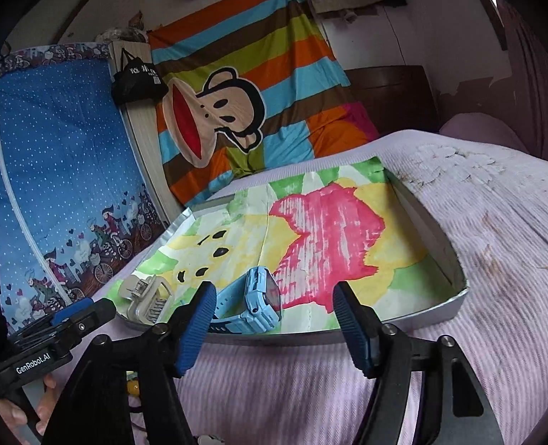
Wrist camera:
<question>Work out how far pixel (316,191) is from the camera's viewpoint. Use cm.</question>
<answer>32.0</answer>
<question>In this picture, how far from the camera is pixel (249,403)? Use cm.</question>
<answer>11.2</answer>
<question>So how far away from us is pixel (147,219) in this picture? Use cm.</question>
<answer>106.6</answer>
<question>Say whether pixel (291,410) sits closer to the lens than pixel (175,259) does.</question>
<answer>yes</answer>
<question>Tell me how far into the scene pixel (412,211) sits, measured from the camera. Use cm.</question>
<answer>21.7</answer>
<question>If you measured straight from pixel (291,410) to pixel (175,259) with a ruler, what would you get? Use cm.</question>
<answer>26.3</answer>
